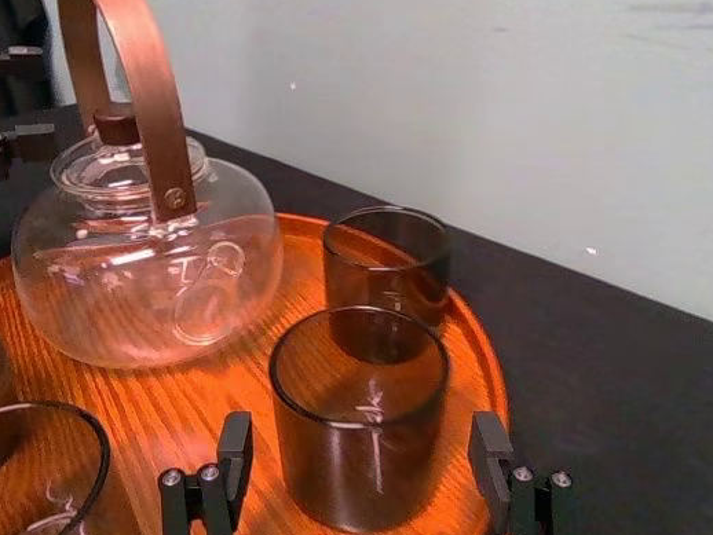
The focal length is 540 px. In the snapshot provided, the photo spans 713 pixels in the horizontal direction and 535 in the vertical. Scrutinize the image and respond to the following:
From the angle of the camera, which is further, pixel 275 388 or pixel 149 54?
pixel 149 54

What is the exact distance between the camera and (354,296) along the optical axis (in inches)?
10.88

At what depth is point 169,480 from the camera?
149 millimetres

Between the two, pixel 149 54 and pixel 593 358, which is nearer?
pixel 149 54

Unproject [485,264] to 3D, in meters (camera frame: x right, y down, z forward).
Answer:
(0.089, -0.002, 0.377)

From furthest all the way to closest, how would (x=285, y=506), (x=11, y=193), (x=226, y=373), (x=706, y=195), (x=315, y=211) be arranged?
(x=11, y=193) → (x=315, y=211) → (x=706, y=195) → (x=226, y=373) → (x=285, y=506)

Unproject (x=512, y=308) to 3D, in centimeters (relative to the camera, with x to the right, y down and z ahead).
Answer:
(9.5, 2.5, 33.3)

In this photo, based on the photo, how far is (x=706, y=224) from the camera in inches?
12.26

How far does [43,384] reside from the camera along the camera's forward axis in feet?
0.899

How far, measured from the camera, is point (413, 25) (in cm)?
39.5

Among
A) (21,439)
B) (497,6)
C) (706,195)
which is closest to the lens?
(21,439)

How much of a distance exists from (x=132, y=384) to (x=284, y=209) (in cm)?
21.7

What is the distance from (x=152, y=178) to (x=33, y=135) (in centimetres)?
9.7

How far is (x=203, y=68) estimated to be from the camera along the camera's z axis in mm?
600

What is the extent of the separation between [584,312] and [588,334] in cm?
2.2

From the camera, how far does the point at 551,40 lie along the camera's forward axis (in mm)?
332

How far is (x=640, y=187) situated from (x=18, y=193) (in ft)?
1.678

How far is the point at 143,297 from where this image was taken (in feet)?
0.823

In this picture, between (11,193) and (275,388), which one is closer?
(275,388)

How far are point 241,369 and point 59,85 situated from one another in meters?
0.848

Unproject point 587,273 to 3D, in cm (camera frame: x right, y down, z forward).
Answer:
(15.7, 0.4, 37.3)

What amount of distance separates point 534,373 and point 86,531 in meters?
0.217

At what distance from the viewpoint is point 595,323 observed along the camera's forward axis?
31.8 centimetres
